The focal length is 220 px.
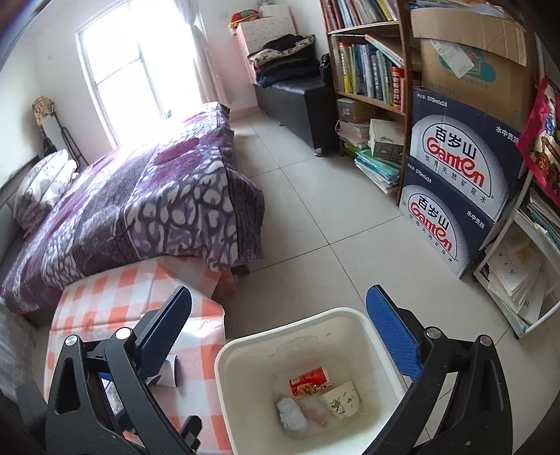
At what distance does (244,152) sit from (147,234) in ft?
3.493

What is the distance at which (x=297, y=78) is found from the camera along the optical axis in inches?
48.38

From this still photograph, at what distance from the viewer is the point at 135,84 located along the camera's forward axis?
1.573 meters

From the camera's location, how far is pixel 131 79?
1511 mm

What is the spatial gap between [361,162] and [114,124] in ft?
8.646

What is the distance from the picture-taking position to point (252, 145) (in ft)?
4.712

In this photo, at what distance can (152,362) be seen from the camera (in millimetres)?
62

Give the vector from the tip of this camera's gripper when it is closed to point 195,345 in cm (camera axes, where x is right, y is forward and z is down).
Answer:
(-12.9, 14.3, 14.0)

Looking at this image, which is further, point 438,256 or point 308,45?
point 308,45

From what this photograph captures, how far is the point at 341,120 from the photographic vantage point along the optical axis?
91.5 cm

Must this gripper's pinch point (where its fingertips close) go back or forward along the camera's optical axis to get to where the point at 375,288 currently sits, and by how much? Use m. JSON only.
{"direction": "back", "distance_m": 0.031}

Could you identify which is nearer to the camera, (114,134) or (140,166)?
(140,166)

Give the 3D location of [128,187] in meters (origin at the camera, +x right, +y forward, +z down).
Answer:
(-0.470, 0.540, -0.127)

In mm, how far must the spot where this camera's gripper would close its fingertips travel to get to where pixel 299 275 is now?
516

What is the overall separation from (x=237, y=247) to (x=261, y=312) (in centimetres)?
20.8

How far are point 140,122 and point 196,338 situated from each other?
2.594m

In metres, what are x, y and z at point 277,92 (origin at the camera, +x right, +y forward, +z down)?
(-0.016, 1.219, -0.895)

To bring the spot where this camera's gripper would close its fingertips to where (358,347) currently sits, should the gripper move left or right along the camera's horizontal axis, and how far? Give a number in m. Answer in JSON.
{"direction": "right", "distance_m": 0.125}

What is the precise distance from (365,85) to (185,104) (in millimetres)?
2039

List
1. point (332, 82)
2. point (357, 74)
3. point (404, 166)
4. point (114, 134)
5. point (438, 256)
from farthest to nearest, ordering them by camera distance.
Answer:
point (114, 134) > point (332, 82) > point (357, 74) > point (404, 166) > point (438, 256)

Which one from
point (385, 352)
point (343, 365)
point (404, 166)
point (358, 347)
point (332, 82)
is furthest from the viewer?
point (332, 82)

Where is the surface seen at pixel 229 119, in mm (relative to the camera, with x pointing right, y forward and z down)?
(-550, 2086, -1188)

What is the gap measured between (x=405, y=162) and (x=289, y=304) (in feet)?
1.914

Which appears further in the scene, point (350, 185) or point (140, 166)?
point (350, 185)

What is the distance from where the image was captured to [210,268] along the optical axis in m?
0.469

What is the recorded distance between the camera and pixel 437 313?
0.440 m

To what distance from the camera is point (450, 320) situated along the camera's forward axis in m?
0.412
